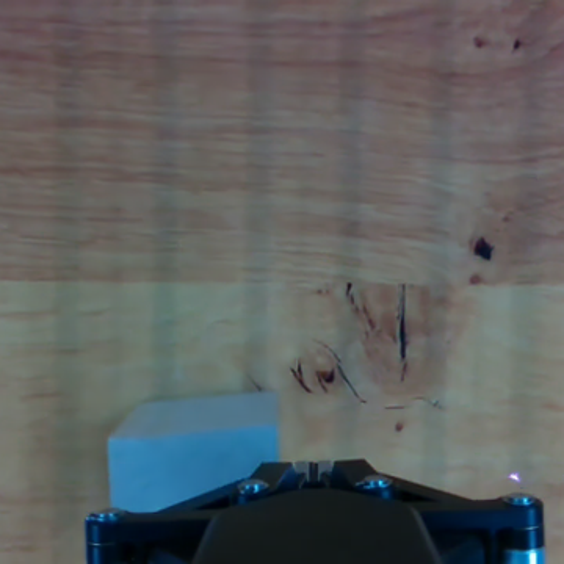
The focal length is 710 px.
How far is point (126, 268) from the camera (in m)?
0.307
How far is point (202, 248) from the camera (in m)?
0.310
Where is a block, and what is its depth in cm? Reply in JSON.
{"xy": [190, 445], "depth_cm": 25.0}
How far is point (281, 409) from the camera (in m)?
0.315
